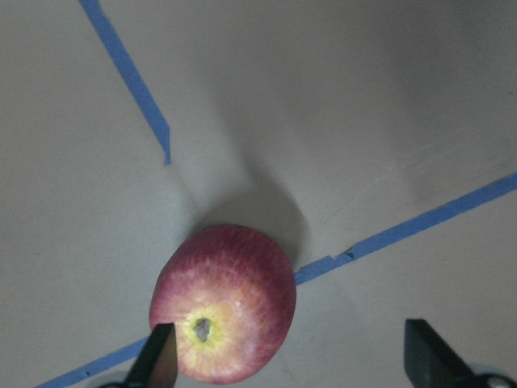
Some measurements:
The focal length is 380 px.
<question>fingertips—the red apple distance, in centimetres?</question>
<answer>3.3</answer>
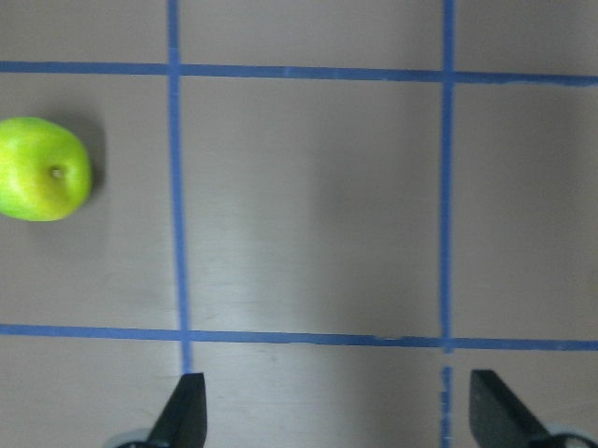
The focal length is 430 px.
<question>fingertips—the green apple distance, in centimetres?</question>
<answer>28.4</answer>
